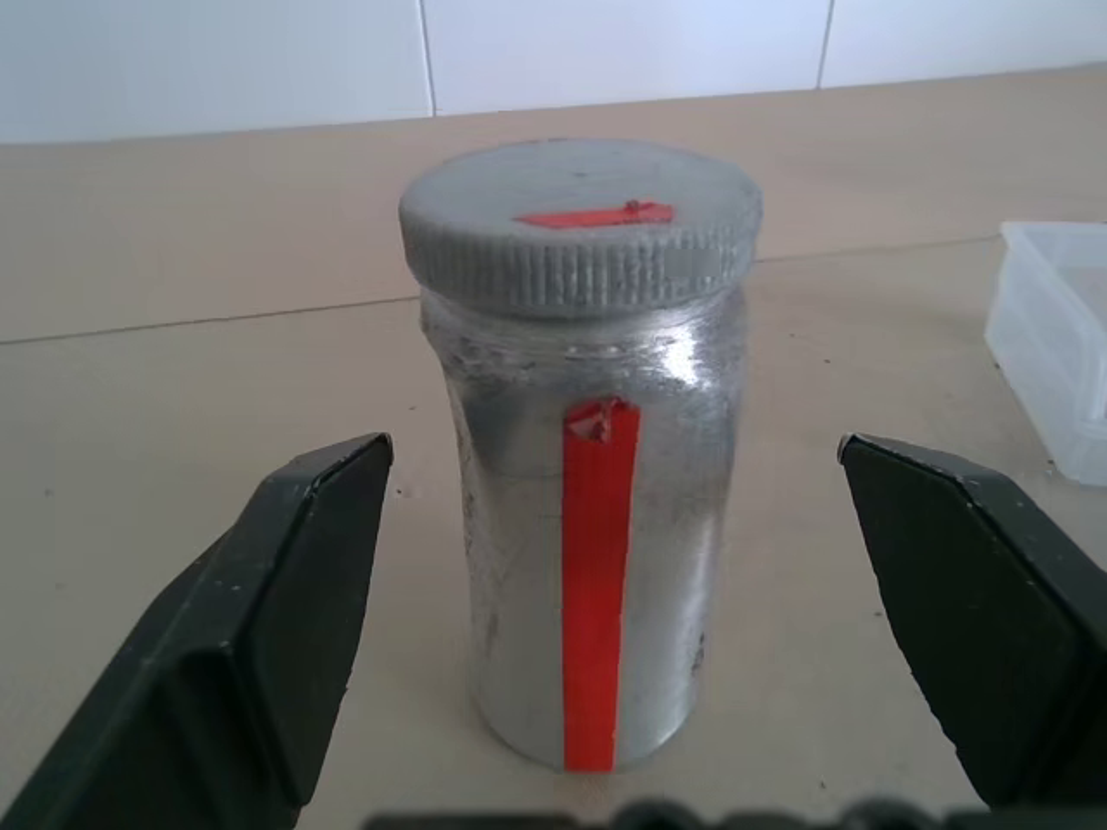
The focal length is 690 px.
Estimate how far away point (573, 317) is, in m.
0.081
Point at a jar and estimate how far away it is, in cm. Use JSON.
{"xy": [585, 502], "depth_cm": 9.6}
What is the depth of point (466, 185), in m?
0.094
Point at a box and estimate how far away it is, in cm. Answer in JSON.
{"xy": [1054, 344], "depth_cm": 20.6}
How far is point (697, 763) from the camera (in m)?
0.131
